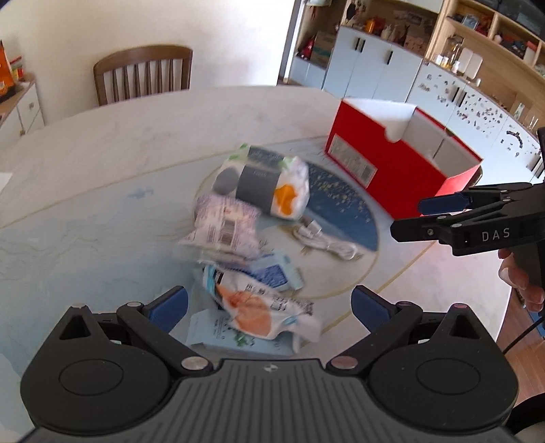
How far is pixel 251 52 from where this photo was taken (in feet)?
3.723

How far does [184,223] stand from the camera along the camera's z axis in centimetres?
28.5

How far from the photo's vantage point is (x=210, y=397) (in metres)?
0.047

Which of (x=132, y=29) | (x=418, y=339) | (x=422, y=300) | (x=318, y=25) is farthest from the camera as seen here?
(x=318, y=25)

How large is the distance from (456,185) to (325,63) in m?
2.698

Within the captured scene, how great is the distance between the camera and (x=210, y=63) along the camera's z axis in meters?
1.076

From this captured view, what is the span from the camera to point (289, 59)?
2.721 meters

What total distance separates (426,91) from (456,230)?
2156mm

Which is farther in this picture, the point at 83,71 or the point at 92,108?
the point at 92,108

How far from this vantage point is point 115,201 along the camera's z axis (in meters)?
0.286

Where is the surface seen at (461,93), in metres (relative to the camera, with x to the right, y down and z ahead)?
(1.455, -1.019, 1.329)

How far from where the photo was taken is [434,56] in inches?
56.33

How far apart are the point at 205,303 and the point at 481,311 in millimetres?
386

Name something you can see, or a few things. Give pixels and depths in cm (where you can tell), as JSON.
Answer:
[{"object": "table", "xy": [102, 143], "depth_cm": 36.1}, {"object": "barcode", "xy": [227, 225], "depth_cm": 22.7}, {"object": "coiled white cable", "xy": [324, 242]}, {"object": "pale blue leaflet", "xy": [218, 335], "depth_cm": 18.0}, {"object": "blue-and-white sachet", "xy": [276, 272], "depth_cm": 24.7}]

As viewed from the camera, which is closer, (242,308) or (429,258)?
(242,308)

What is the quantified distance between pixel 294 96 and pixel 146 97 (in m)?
0.378

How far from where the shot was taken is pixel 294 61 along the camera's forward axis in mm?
2716

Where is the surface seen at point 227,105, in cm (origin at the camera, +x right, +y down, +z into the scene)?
(-9.6, -26.9, 51.2)
